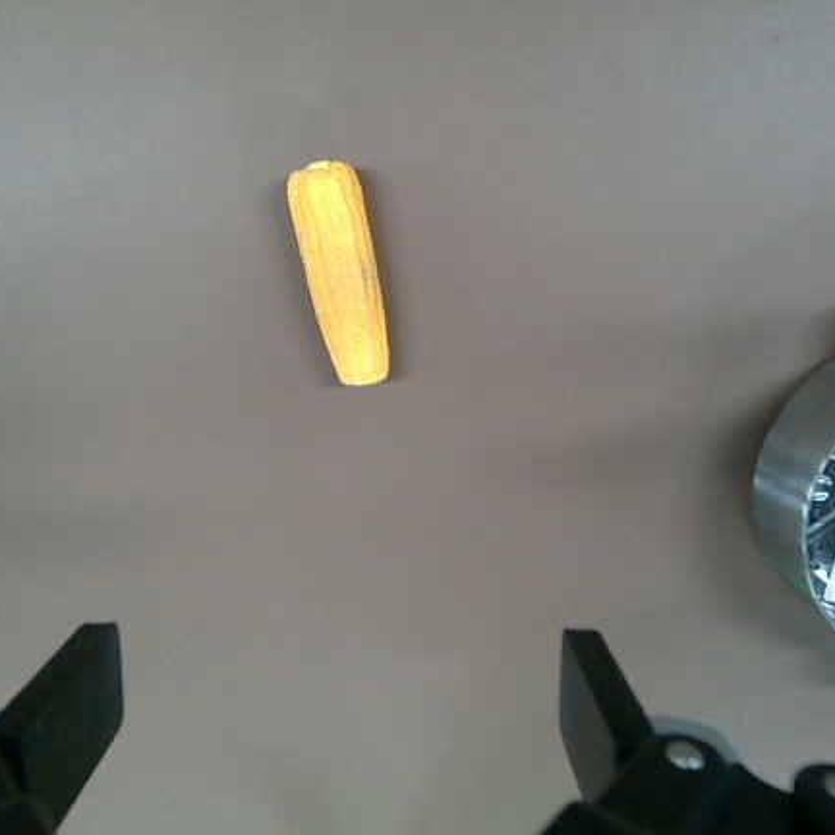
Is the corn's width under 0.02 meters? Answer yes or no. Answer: No.
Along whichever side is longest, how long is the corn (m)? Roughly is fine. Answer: Around 0.15 meters.
